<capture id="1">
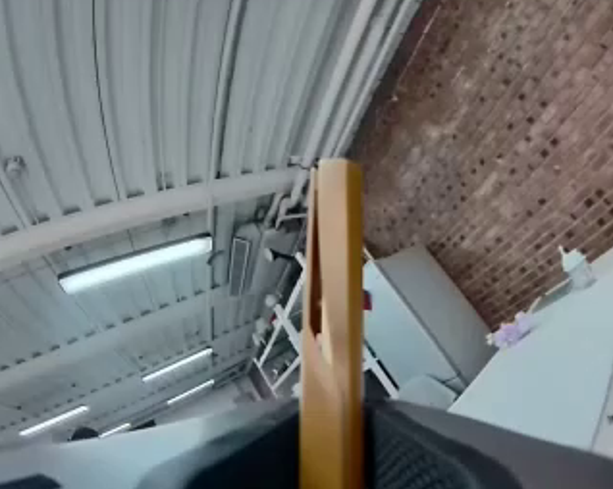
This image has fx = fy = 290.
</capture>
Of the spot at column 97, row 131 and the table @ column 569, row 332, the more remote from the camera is the spot at column 97, row 131.
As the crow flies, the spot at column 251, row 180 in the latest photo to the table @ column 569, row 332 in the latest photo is 2.5 metres.
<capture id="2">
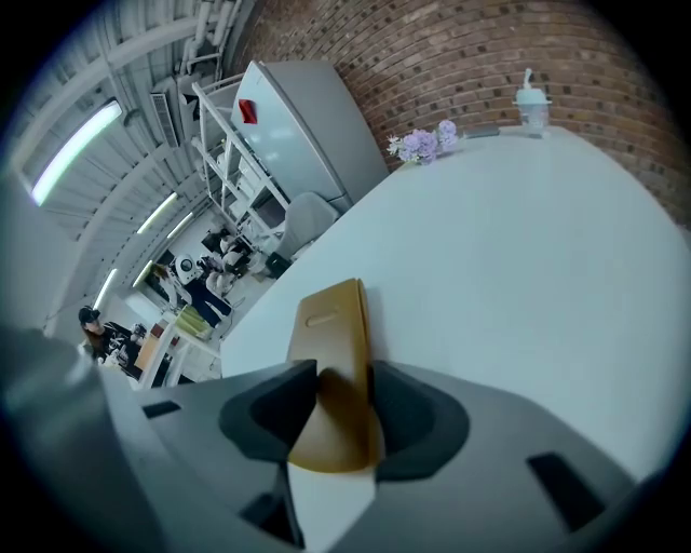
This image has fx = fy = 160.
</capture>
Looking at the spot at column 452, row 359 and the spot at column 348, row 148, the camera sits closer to the spot at column 452, row 359.
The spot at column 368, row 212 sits 0.3 metres from the camera.
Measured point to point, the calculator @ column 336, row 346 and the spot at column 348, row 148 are 1.0 metres apart.
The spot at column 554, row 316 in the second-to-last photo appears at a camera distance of 0.9 metres.
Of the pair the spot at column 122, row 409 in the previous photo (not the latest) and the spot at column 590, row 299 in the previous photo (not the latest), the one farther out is the spot at column 122, row 409 in the previous photo (not the latest).
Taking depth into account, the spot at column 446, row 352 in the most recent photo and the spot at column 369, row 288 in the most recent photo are 0.1 metres apart.
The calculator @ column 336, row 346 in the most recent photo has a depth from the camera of 0.1 metres.
